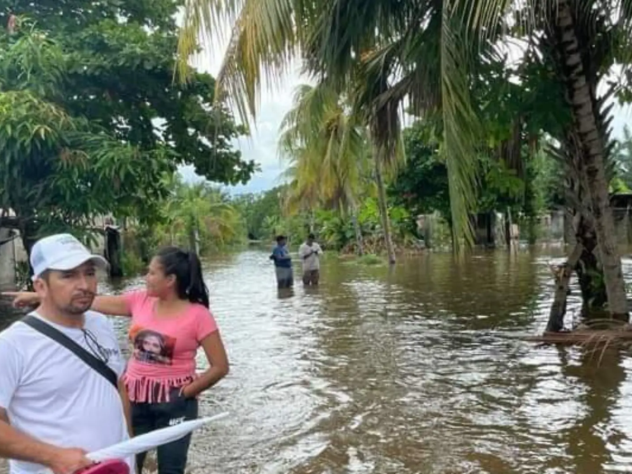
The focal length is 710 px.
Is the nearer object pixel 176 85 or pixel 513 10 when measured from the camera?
pixel 513 10

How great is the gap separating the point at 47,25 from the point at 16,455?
1244 centimetres

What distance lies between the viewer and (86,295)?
8.34 feet

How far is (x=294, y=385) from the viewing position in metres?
7.66

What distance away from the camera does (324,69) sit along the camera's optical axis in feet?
31.2

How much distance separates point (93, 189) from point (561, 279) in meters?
7.27

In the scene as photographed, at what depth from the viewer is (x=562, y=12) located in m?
8.16

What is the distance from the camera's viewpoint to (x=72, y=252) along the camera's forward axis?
257 centimetres

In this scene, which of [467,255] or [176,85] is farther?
[176,85]

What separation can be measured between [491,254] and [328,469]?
25.1 meters

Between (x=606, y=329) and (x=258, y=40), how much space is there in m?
5.33

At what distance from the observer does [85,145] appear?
448 inches

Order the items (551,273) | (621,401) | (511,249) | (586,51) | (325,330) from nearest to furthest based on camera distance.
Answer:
(621,401)
(586,51)
(325,330)
(551,273)
(511,249)

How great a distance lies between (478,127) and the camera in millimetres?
7408

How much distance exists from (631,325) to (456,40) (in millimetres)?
3911

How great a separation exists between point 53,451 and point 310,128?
32.4ft

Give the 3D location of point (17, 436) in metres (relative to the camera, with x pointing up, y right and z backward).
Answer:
(-0.63, -0.95, -2.27)

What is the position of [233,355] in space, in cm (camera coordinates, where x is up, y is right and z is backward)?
(-160, -111, -959)

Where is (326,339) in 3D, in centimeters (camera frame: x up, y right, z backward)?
(-150, 15, -1041)

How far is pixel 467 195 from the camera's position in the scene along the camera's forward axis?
6.53m

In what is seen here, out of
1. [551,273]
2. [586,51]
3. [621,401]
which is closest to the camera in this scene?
[621,401]

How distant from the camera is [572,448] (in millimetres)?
5173

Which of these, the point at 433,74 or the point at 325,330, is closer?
the point at 433,74
